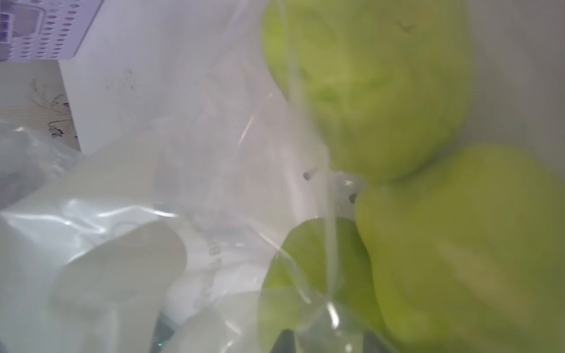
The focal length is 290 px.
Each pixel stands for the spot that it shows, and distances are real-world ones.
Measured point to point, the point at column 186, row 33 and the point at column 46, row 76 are 49.8 cm apart.
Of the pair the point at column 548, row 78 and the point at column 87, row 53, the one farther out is the point at column 87, row 53.
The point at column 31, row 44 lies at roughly 40.1 cm from the camera.
